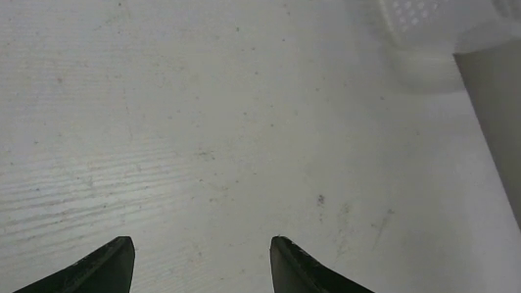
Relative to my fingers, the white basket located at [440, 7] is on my right.
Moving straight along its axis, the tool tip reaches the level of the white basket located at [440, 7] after 13.0 inches.
